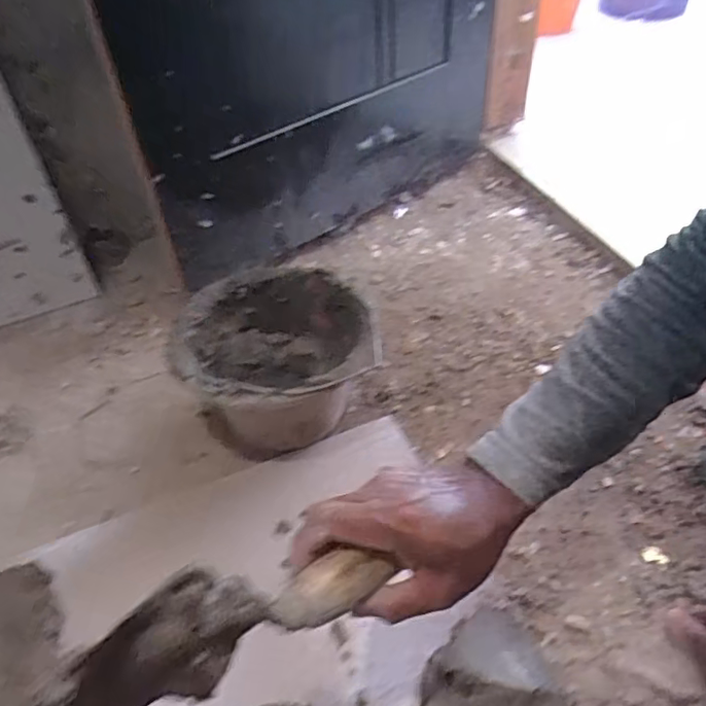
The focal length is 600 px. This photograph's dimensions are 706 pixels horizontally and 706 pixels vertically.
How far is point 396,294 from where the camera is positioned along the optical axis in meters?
1.007

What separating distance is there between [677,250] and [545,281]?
63.8 centimetres

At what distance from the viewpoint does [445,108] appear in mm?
1175

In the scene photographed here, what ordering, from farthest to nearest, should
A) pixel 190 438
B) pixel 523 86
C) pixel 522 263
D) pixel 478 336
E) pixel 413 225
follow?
pixel 523 86
pixel 413 225
pixel 522 263
pixel 478 336
pixel 190 438

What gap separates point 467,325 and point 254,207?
397 mm

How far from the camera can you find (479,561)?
35.6cm

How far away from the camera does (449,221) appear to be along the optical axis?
3.842 feet

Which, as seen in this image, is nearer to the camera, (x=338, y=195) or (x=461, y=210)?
(x=338, y=195)

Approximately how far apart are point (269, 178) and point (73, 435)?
0.492m

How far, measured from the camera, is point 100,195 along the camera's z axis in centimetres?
110.2

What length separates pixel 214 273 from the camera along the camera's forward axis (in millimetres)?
1025

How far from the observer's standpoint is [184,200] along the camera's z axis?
90.5 cm

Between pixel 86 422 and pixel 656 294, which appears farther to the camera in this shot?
pixel 86 422

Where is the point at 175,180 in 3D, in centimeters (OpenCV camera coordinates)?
(-25.8, -25.1, 87.4)

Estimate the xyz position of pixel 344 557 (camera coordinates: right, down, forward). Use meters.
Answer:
(-0.005, 0.120, 0.352)

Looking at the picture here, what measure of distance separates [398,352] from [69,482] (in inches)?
19.51

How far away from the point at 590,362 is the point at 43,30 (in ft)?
3.025

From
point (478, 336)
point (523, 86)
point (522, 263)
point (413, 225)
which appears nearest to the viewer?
point (478, 336)

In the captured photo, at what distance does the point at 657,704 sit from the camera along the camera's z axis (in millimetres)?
567

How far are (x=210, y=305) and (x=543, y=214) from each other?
0.680 m

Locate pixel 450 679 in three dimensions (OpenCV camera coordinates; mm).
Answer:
(93, 312, 575)

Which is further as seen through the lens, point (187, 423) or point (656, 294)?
point (187, 423)

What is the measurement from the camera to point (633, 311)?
0.385 metres
